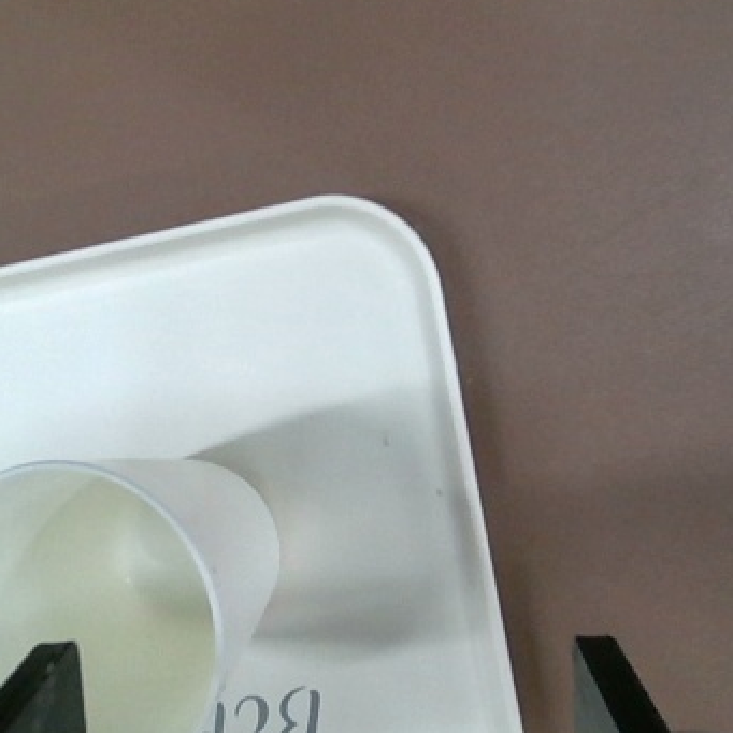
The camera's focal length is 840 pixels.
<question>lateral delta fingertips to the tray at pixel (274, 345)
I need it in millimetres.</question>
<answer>Roughly 22 millimetres to the left.</answer>
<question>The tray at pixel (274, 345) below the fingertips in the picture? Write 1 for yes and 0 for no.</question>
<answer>0.</answer>
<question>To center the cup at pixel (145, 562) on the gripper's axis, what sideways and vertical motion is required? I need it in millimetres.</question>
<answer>It's 64 millimetres to the left and 20 millimetres down.</answer>
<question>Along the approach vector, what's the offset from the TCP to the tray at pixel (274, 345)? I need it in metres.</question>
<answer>It's 0.102 metres.</answer>
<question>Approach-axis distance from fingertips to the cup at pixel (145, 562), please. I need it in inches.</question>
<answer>About 4.0 inches.</answer>
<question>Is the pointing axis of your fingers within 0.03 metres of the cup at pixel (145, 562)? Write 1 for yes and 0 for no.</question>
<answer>0</answer>
